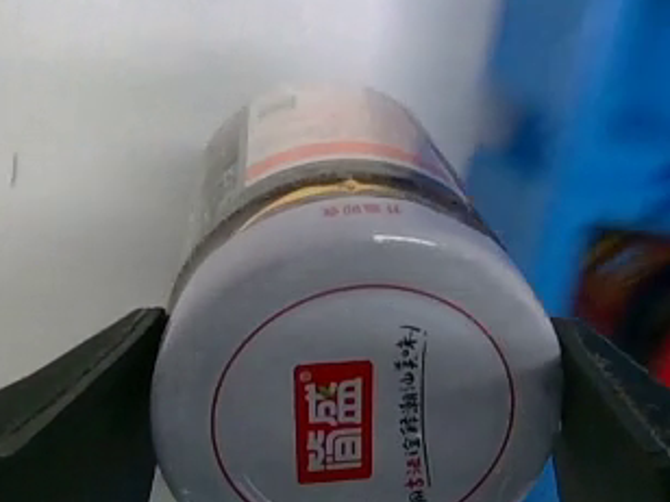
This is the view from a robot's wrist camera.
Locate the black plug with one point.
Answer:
not in frame
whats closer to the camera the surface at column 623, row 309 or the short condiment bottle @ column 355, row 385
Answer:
the short condiment bottle @ column 355, row 385
